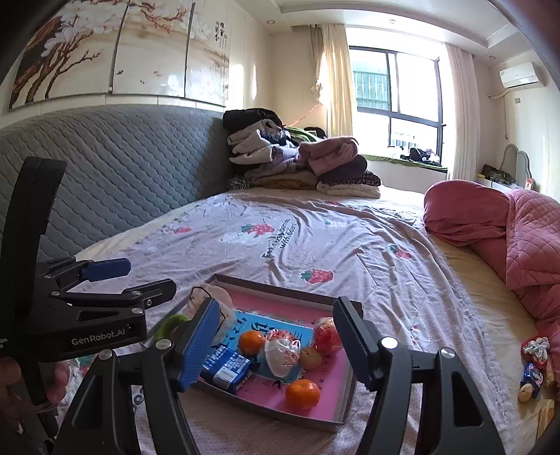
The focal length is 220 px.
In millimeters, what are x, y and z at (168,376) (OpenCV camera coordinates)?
(-41, 49, 62)

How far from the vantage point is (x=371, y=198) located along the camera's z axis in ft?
3.762

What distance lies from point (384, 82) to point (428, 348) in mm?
3750

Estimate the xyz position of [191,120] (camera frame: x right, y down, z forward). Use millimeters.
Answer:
(-526, -760, 1075)

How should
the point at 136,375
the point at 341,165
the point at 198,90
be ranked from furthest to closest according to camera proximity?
the point at 198,90, the point at 341,165, the point at 136,375

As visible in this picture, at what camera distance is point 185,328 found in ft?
0.298

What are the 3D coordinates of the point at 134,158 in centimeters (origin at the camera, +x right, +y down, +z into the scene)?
(-63.5, -38.4, 74.3)

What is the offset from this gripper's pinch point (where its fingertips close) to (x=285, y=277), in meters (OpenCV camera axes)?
(0.016, 0.035, 0.349)

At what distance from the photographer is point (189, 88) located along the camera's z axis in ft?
3.788

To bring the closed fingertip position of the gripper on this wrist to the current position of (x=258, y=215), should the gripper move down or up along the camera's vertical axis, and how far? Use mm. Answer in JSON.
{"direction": "up", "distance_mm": 148}

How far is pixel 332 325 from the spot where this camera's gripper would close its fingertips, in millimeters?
175

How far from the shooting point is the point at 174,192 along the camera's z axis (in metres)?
0.999

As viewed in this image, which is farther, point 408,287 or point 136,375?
point 408,287

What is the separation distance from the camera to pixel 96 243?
59.8 centimetres

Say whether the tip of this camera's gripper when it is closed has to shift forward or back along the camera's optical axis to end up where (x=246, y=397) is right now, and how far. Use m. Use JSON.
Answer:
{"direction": "forward", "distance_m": 0.089}

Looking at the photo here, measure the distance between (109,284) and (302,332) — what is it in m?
0.460

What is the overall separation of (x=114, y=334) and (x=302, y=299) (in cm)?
33.5

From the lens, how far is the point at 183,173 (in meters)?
1.045

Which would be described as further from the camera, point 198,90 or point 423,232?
point 198,90

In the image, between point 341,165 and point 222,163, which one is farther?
point 222,163

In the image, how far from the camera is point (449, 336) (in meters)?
0.264

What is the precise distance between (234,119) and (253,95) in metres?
1.122

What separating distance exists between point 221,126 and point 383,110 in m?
2.696

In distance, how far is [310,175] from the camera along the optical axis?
1.275m

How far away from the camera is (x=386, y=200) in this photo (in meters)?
1.108

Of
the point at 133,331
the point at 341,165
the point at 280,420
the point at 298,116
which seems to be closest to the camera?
the point at 133,331

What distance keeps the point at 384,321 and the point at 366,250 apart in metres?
0.265
